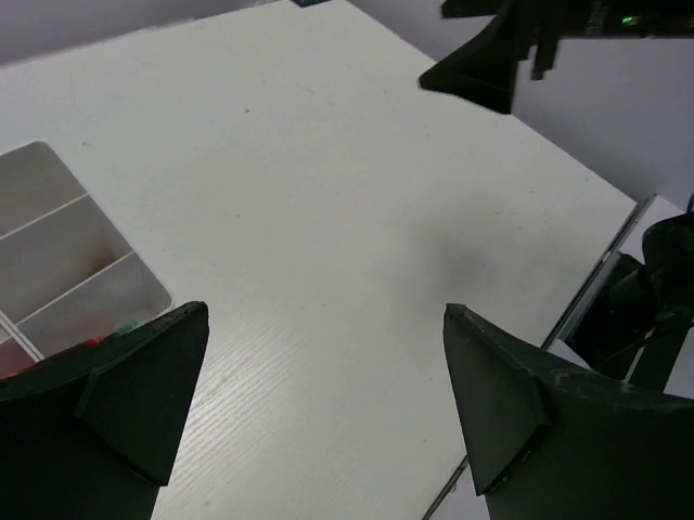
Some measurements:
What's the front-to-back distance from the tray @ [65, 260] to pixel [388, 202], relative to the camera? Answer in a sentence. Measured from the camera, pixel [388, 202] sits behind the tray @ [65, 260] by 7.9 inches.
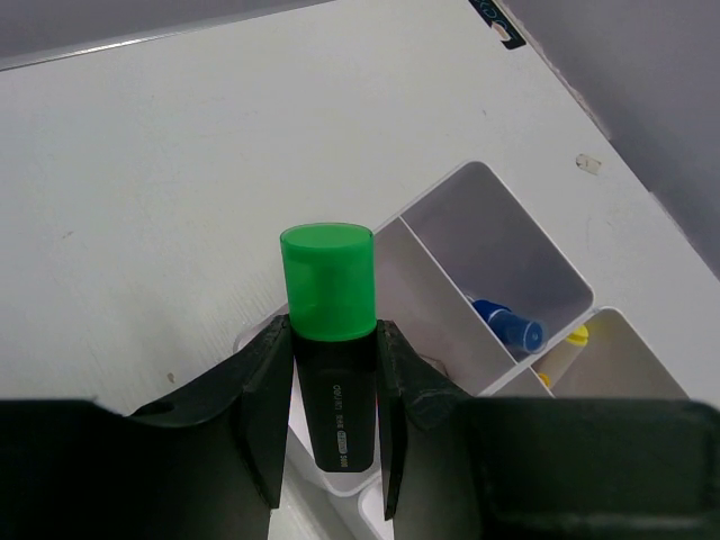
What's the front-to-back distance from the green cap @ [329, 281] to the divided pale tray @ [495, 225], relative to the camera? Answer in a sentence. Measured from the camera, the divided pale tray @ [495, 225] sits behind the green cap @ [329, 281] by 4.6 inches.
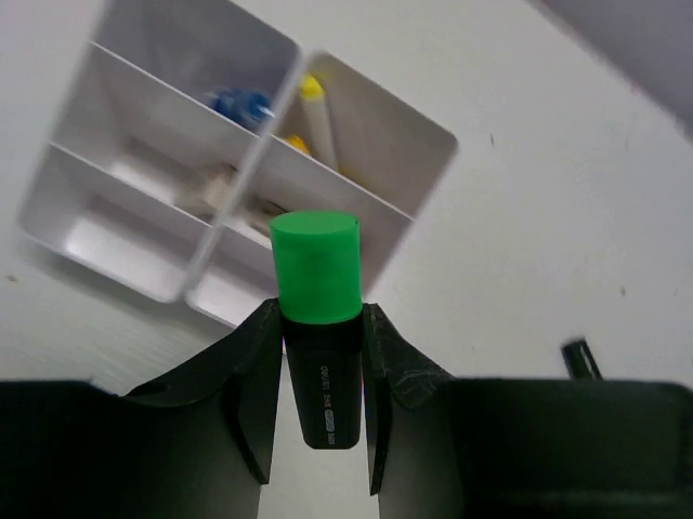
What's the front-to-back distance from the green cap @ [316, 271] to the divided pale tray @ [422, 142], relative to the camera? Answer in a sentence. Measured from the camera, the divided pale tray @ [422, 142] sits behind the green cap @ [316, 271] by 4.7 inches.
